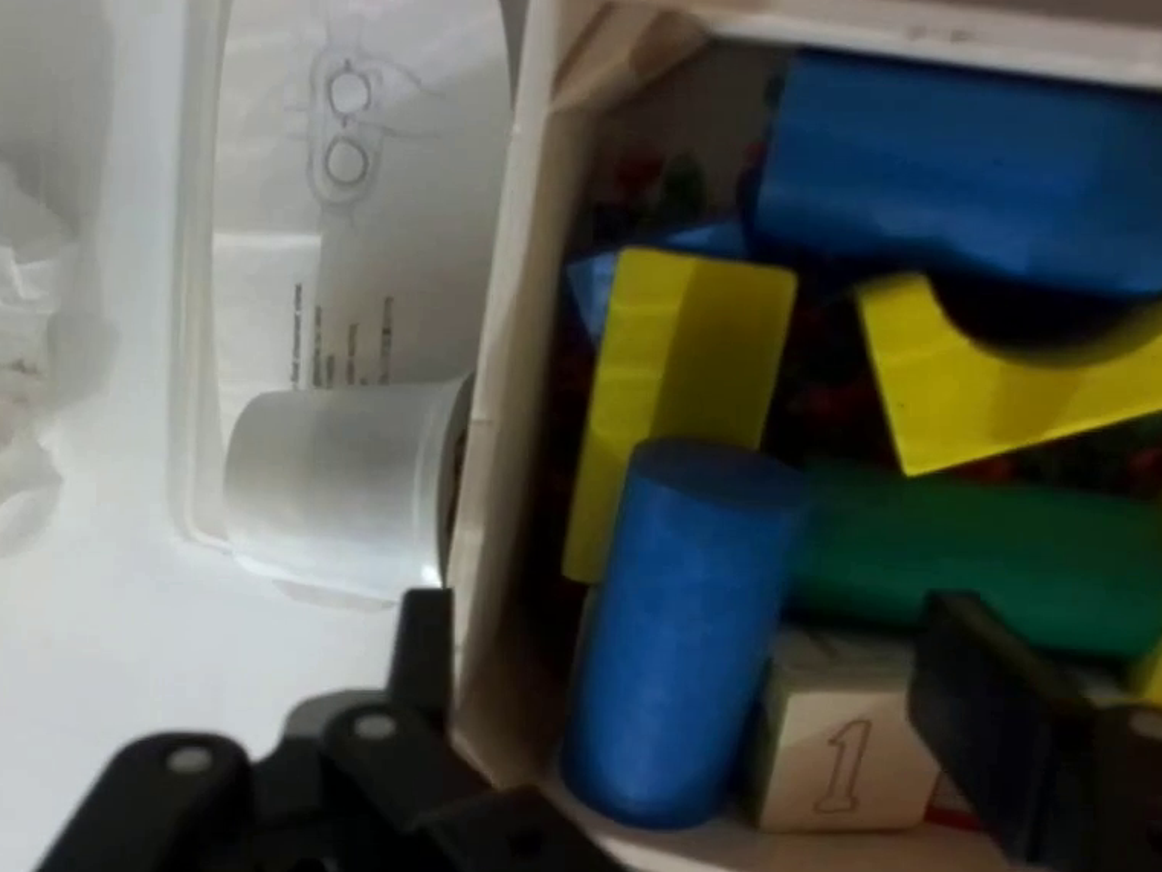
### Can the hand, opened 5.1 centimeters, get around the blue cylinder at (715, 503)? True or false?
true

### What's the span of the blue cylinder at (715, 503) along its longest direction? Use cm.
about 6.5 centimeters

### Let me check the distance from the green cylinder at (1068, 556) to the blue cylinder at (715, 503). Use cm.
about 6.4 centimeters

